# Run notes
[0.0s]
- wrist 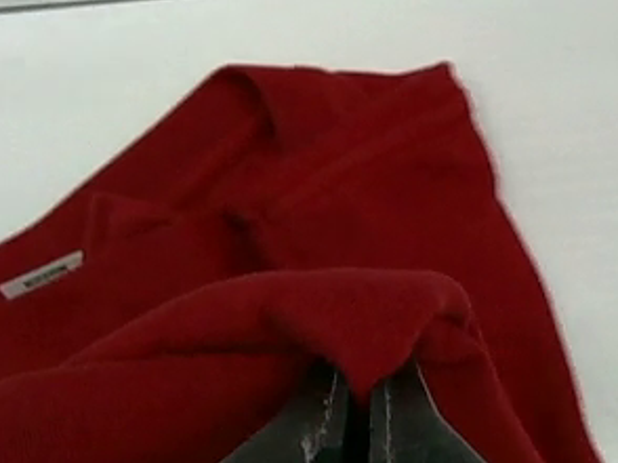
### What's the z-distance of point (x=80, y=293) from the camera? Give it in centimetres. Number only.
24.7

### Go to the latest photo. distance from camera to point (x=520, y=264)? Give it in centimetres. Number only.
25.3

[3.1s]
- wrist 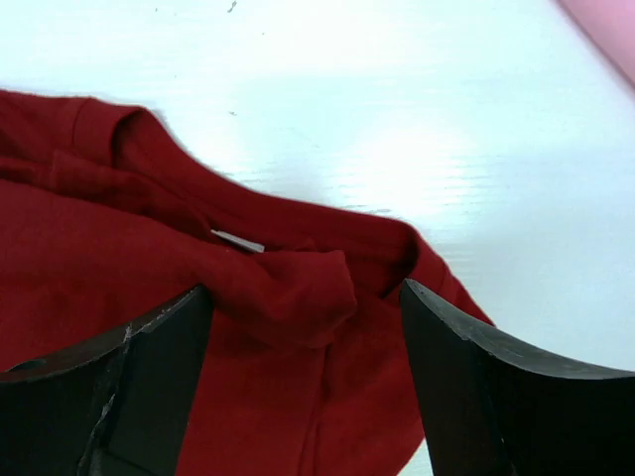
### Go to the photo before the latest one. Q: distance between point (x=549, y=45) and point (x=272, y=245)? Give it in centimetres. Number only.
12.3

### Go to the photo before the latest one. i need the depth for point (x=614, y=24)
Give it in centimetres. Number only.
28.9

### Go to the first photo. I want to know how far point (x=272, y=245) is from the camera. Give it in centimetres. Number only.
25.3

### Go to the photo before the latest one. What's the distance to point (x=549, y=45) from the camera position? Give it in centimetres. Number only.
28.8

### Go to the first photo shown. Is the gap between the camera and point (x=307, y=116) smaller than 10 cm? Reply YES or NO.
NO

